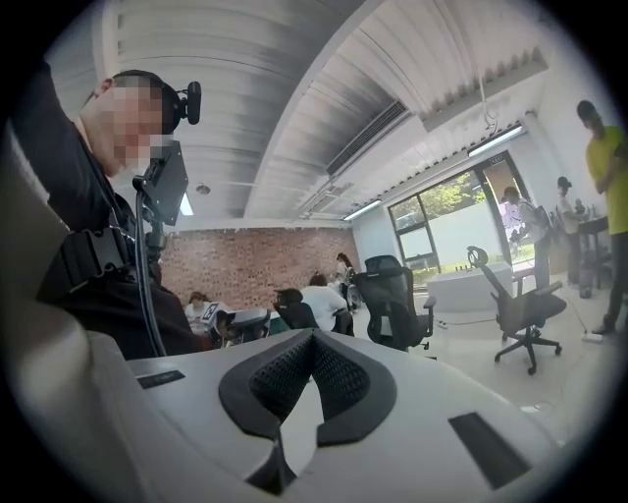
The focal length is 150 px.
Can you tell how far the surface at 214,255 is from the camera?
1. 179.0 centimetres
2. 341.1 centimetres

2.

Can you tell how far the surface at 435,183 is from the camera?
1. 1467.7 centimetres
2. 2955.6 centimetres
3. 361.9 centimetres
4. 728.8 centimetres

3.

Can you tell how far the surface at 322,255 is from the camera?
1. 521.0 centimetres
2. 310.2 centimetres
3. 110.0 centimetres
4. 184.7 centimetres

1.

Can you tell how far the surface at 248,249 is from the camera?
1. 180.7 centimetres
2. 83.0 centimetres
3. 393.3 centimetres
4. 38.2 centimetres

3.

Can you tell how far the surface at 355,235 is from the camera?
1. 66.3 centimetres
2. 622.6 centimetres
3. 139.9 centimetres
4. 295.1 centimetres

2.

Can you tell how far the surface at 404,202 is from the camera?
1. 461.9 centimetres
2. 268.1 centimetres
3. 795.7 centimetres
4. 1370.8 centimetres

1.

